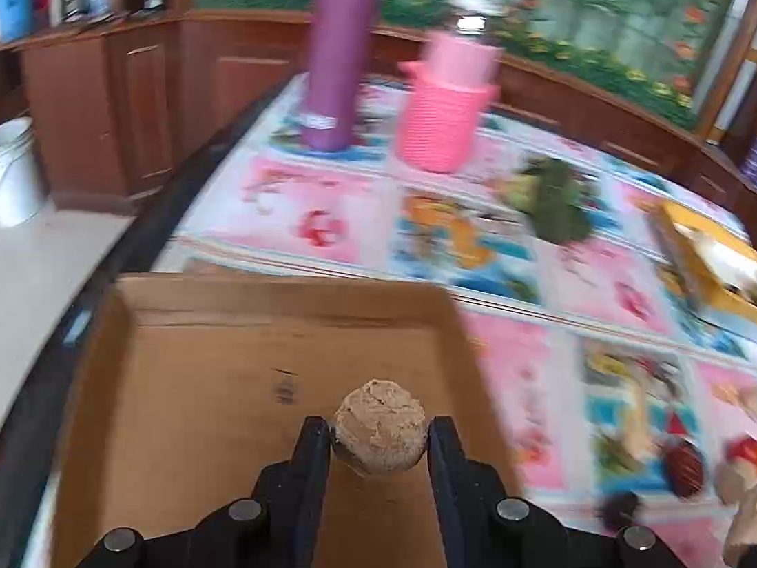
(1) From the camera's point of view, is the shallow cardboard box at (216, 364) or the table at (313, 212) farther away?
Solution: The table is deeper.
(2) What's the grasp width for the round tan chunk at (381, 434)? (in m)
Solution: 0.028 m wide.
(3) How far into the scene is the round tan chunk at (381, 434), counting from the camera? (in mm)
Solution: Maybe 114 mm.
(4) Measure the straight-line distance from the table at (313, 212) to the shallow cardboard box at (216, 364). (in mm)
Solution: Roughly 166 mm.
